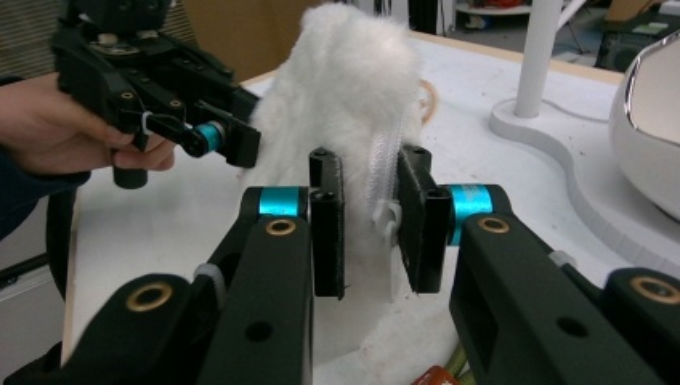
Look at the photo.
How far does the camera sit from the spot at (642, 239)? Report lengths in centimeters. 18.9 centimeters.
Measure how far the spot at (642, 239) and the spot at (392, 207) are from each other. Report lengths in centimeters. 17.4 centimeters.
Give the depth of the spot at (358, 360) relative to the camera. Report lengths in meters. 0.176 meters.
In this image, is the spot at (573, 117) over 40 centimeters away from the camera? No.
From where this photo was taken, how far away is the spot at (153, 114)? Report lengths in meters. 0.179 meters.
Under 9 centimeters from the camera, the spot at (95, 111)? No.
